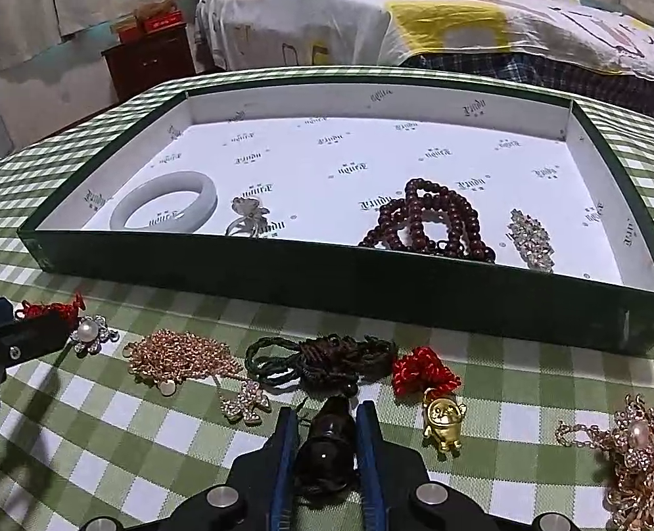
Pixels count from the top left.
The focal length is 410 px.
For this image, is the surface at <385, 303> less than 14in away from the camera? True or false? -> True.
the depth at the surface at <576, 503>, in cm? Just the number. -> 9.2
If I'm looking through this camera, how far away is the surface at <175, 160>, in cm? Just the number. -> 29.2
